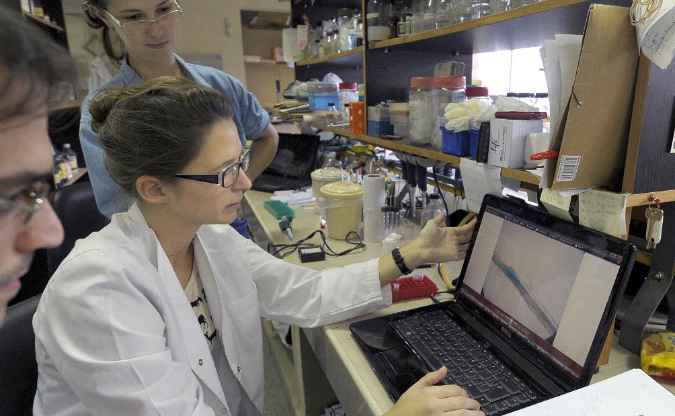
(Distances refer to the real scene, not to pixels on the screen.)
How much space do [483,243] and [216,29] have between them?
369 cm

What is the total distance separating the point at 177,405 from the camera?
674 millimetres

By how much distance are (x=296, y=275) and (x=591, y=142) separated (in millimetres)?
748

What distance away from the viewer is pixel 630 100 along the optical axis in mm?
701

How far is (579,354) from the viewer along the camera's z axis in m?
0.73

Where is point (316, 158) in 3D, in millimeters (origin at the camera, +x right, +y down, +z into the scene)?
(-134, -314, 2507)

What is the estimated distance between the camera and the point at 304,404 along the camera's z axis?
154 cm

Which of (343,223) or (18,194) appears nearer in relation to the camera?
(18,194)

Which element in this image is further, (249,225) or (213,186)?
(249,225)

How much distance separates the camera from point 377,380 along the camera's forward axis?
806mm

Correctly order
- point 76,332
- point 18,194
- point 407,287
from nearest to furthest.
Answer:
point 18,194, point 76,332, point 407,287

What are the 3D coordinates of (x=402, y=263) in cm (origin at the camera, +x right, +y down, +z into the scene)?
(17, 15, 107)

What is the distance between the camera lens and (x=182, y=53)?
3.71 metres

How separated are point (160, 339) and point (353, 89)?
1610 millimetres

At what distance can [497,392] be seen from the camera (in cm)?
74

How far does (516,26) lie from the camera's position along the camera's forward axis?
3.28 feet

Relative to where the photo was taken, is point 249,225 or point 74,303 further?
point 249,225

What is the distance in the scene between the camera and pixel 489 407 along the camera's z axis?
27.7 inches

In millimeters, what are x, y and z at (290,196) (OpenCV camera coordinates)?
(-265, -66, 2209)

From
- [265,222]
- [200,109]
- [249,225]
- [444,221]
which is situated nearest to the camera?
[200,109]

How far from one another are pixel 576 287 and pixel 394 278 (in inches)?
16.9

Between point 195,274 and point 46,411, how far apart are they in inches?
15.8

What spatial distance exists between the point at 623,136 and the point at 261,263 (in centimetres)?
87
